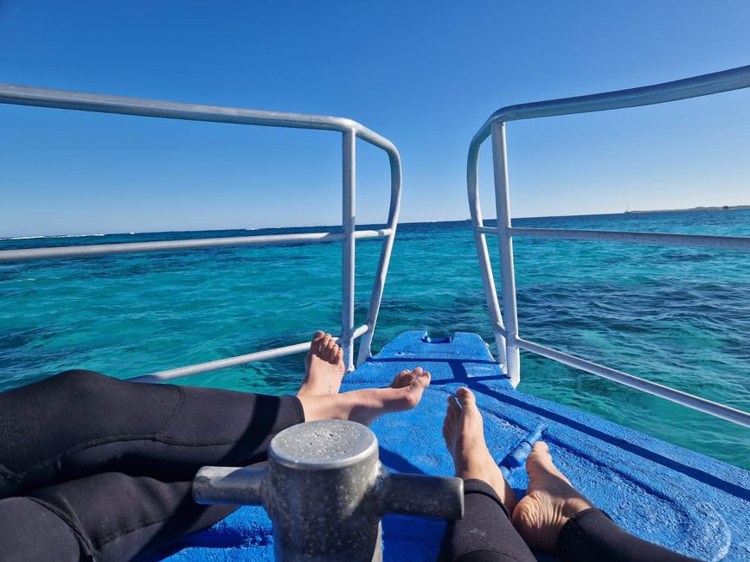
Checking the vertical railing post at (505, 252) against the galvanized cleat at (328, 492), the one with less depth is the galvanized cleat.
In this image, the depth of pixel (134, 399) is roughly 34.7 inches.
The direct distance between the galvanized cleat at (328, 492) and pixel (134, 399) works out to 22.6 inches.
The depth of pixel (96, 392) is 33.7 inches.
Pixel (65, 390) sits 33.4 inches from the camera.
